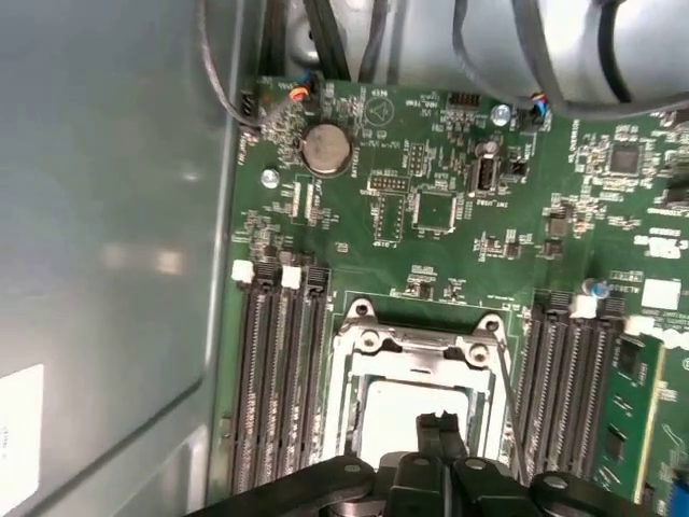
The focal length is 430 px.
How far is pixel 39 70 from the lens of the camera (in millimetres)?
83

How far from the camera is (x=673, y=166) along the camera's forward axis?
170 millimetres

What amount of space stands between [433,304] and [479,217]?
42mm

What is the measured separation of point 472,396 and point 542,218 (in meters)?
0.08

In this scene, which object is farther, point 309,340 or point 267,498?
point 309,340

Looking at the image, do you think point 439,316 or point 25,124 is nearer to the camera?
point 25,124

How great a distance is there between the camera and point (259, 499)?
0.09 metres

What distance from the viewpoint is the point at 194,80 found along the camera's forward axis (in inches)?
5.79

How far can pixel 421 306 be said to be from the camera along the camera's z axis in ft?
0.60

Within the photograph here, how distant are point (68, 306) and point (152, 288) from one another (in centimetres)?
3.8

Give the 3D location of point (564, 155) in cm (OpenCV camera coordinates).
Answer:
(9.1, -4.6, 17.4)

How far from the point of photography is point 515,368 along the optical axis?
181mm

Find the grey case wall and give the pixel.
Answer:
(108, 215)

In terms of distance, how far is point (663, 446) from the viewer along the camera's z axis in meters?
0.18

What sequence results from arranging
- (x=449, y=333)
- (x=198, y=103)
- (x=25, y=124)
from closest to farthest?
(x=25, y=124) → (x=198, y=103) → (x=449, y=333)

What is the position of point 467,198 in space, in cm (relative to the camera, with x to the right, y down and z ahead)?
(5.3, -2.8, 17.9)

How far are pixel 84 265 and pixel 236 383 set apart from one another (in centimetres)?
10.4

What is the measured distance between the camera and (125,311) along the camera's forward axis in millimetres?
123

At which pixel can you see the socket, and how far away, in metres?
(508,400), 0.181 metres

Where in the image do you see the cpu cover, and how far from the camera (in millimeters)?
[415, 343], 179 millimeters
